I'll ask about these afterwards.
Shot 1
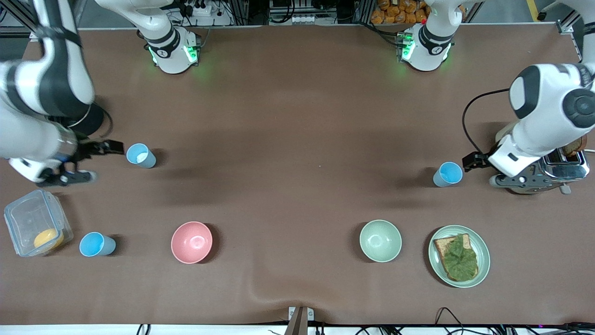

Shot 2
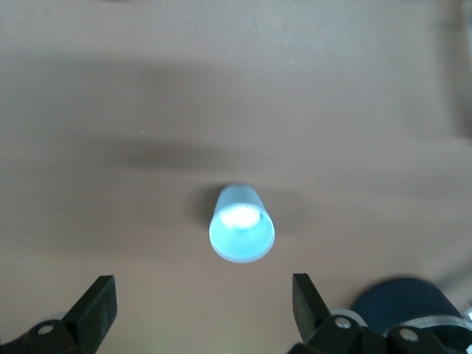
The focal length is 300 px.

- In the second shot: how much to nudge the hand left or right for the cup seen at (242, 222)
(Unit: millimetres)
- 36mm to the right
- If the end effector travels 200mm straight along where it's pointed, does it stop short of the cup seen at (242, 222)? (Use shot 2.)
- Yes
